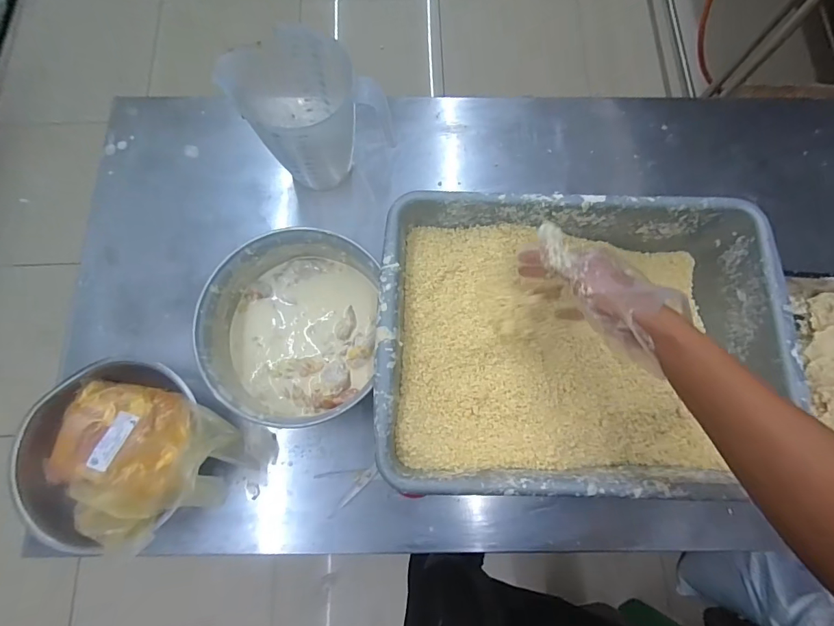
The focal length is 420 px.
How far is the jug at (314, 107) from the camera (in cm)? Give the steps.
Edge pixels: (231, 50), (340, 183)
True size ≈ 24.6 cm
Size in pixels = √((340 - 231)² + (183 - 50)²) = 172 px
Depth = focal length · true size / size in pixels = 420 · 24.6 / 172 = 60.1 cm
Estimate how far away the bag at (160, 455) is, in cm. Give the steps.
Edge pixels: (74, 398), (224, 500)
True size ≈ 22.3 cm
Size in pixels = √((224 - 74)² + (500 - 398)²) = 181 px
Depth = focal length · true size / size in pixels = 420 · 22.3 / 181 = 51.7 cm
